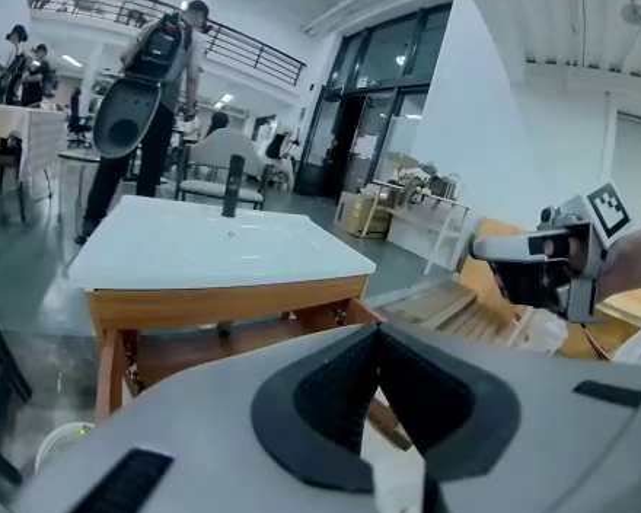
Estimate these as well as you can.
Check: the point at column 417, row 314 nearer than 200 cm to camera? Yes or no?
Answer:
Yes.
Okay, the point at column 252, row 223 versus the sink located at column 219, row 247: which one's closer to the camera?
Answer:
The sink located at column 219, row 247.
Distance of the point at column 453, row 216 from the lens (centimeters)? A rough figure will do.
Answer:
201 cm.
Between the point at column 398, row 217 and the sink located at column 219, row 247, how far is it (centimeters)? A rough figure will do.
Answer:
256 cm.
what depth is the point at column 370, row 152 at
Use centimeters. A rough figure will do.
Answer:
360 cm.
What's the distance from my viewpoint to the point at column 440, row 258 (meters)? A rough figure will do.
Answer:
2.26 m.
